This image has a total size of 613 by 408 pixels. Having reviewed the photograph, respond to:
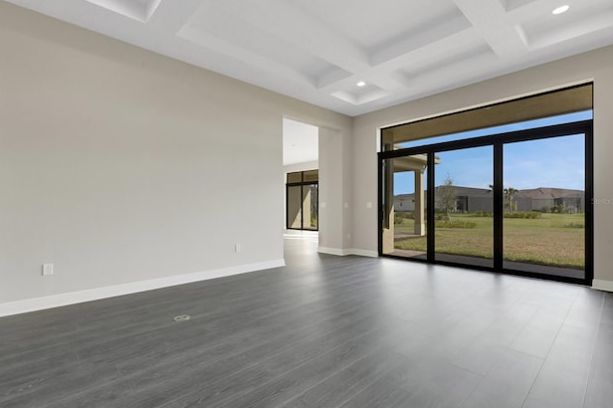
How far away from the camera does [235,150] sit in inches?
195

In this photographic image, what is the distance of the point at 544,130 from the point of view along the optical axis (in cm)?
444

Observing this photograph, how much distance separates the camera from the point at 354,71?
4602 mm

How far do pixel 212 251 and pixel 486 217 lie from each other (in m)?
4.62

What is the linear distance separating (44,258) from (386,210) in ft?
18.9

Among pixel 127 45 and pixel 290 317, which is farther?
pixel 127 45

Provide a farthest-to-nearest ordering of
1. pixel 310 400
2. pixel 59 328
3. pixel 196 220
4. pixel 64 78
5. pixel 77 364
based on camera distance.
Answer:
pixel 196 220, pixel 64 78, pixel 59 328, pixel 77 364, pixel 310 400

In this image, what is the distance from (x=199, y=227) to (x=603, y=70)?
5996 millimetres

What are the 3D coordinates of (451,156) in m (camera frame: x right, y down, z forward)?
(2.74, -0.90, 5.55)

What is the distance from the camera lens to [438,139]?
568 cm

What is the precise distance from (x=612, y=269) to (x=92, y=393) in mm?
5634

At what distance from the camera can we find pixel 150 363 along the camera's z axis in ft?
6.86

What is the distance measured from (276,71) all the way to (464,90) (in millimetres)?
3301

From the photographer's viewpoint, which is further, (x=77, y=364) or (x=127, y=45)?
(x=127, y=45)

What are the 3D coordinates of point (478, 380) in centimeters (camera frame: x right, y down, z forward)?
(108, 111, 185)

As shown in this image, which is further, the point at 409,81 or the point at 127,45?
the point at 409,81

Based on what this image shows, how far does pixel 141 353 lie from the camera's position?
2234 millimetres

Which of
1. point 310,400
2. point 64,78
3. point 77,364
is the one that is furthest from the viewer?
point 64,78

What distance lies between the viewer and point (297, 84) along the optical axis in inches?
201

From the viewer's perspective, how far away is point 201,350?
2.28 meters

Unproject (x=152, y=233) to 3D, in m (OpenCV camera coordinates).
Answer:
(-2.10, 0.40, 4.05)

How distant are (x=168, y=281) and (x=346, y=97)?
4.61m

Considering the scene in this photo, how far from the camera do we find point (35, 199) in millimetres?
3238
